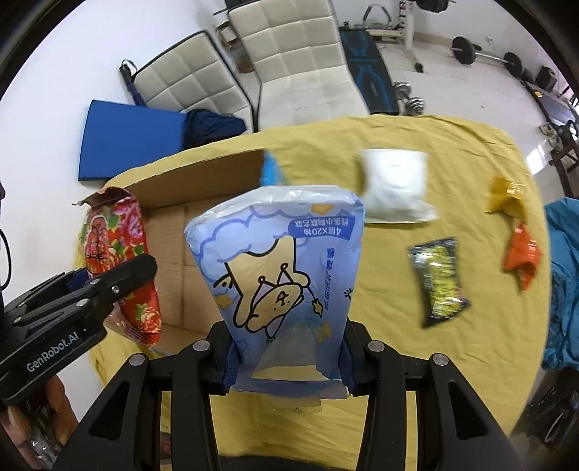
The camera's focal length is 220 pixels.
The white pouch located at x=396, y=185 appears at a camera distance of 24.7cm.
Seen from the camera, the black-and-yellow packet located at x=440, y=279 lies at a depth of 25.0cm.
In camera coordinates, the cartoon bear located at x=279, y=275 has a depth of 7.5cm.
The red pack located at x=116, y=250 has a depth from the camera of 11.8cm.
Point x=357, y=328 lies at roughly 9.1cm from the camera.
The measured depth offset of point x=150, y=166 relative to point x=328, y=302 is 35.8cm.
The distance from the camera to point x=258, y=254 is 7.0cm.
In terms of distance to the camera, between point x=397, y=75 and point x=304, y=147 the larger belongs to point x=397, y=75.
